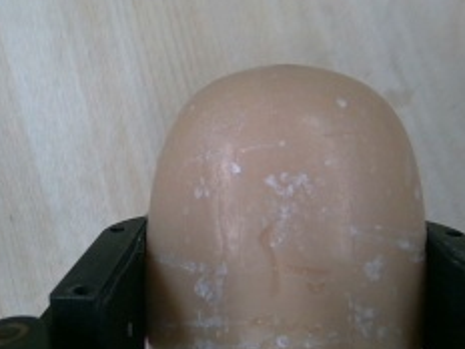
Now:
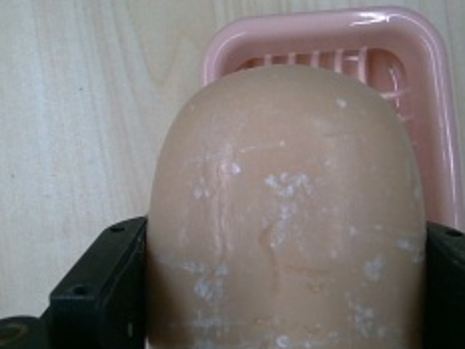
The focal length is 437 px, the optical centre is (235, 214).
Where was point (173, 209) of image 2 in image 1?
moved
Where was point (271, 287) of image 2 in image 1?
moved
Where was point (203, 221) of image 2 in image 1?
moved
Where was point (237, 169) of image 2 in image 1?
moved
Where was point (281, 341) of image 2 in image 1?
moved
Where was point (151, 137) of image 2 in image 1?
out of view
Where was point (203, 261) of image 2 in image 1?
moved
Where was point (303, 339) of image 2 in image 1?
moved
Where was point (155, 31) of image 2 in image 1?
out of view
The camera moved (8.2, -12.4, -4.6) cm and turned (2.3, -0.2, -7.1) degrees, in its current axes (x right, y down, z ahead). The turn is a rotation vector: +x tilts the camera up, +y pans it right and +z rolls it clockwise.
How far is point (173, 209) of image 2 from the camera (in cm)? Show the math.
In image 1: it moved, so can't triangulate
Depth ≈ 7.5 cm
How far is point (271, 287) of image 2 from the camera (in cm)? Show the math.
In image 1: it moved, so can't triangulate
Depth ≈ 6.7 cm
